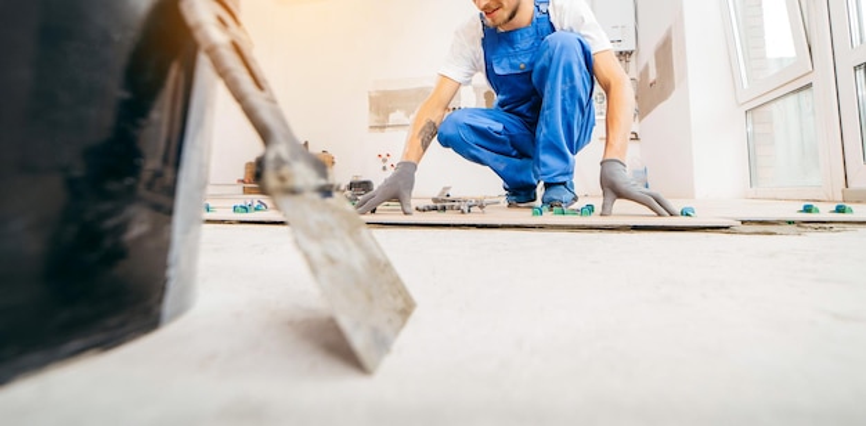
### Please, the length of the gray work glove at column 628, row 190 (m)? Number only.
0.22

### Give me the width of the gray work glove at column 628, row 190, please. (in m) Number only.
0.10

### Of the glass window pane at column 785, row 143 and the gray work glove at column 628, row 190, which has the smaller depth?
gray work glove

